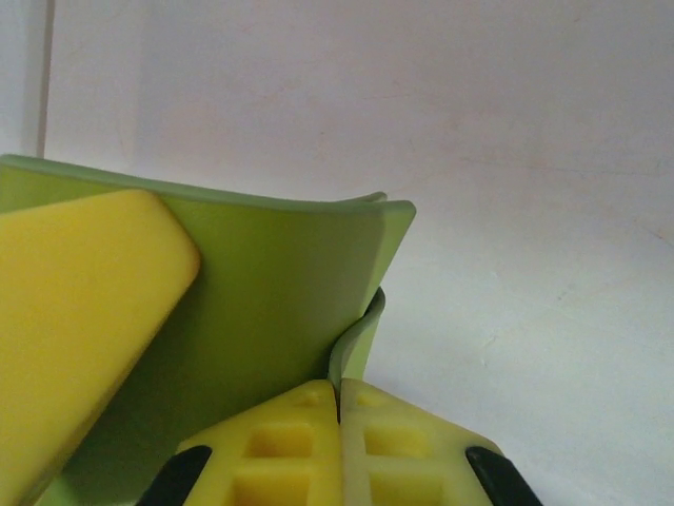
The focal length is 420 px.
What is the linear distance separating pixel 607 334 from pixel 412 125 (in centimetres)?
11.0

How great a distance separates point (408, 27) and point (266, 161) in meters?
0.10

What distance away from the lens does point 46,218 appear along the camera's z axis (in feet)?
0.17

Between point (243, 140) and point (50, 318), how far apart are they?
216 millimetres

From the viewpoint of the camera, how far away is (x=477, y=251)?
16.3cm

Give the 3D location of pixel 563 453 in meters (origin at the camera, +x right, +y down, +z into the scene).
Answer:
(0.080, 0.070, 0.143)

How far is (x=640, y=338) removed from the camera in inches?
5.09

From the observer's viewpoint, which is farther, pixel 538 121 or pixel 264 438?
pixel 538 121

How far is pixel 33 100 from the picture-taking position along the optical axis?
1.598ft

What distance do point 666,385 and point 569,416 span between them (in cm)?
3.1

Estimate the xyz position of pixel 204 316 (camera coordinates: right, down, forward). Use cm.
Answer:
(-2.4, 1.2, 7.5)

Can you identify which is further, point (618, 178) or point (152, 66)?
point (152, 66)

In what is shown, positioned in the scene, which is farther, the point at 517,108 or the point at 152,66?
the point at 152,66

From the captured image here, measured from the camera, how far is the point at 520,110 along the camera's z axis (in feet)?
0.50

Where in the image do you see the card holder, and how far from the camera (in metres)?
(274, 285), 0.078 metres

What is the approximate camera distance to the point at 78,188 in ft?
0.23

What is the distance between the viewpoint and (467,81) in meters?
0.17

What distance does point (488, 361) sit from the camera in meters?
0.16
